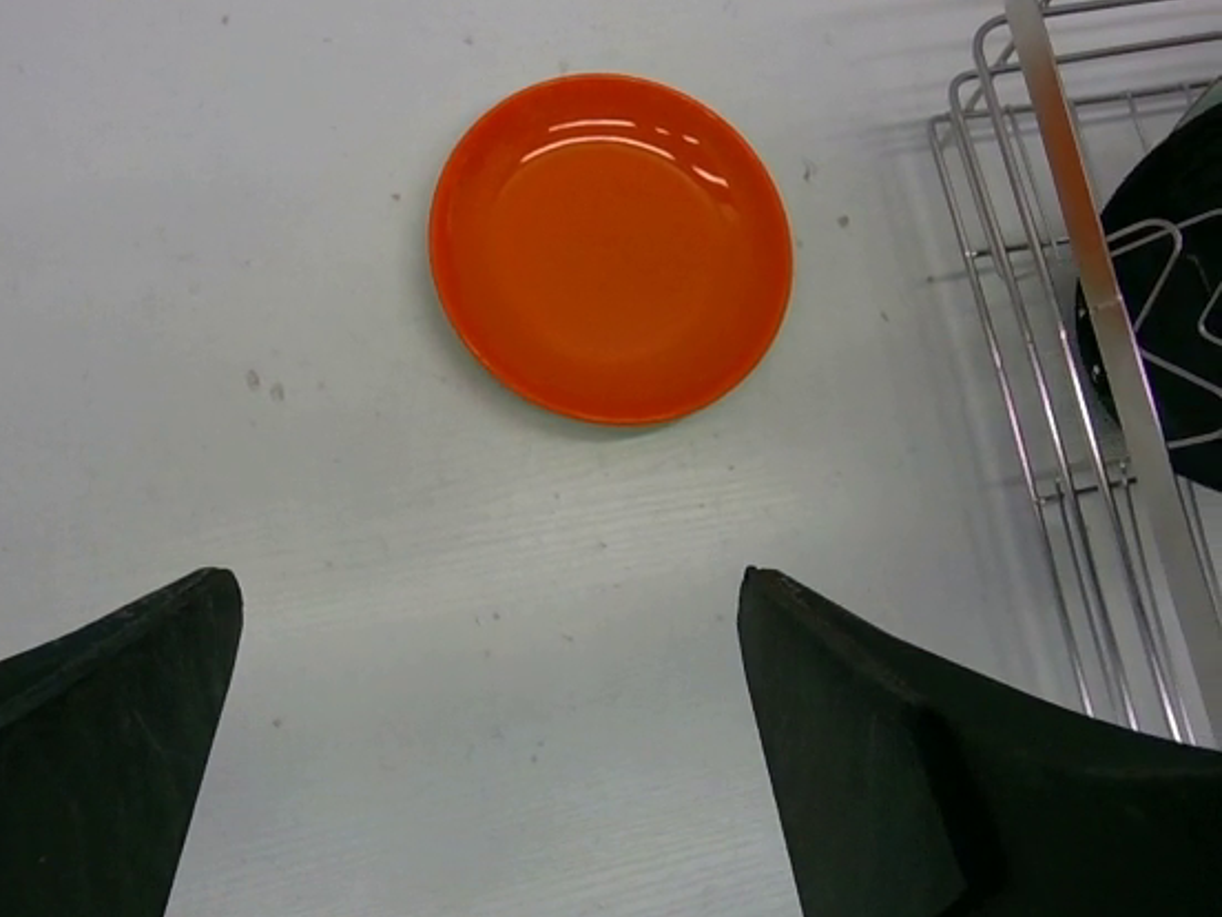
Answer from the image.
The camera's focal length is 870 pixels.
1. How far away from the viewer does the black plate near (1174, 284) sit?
Its depth is about 0.319 m.
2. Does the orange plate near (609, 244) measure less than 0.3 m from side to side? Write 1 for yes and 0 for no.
1
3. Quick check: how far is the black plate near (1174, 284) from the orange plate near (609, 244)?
About 0.213 m, straight-line.
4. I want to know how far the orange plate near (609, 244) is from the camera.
About 0.364 m.
